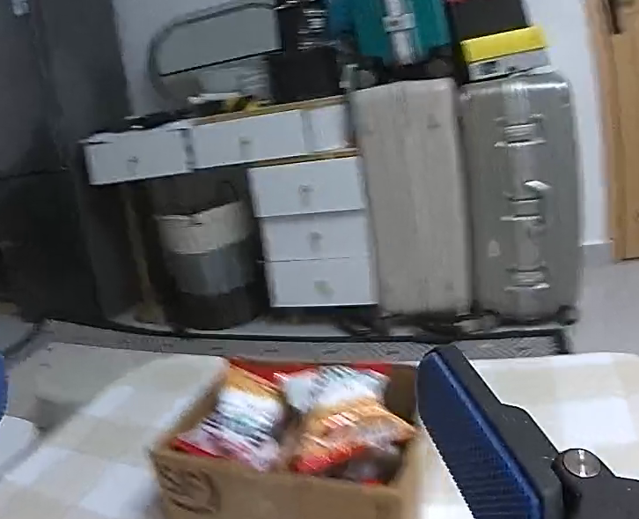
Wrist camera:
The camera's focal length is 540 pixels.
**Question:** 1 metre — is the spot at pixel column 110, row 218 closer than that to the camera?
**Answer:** nope

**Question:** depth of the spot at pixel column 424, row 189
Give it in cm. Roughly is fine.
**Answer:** 177

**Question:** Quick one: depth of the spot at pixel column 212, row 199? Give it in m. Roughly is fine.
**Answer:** 2.23

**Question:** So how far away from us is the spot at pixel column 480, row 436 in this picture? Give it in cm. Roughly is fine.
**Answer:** 10

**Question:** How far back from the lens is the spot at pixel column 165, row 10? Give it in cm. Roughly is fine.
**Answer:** 245

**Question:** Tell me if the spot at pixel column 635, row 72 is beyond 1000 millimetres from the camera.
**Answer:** yep

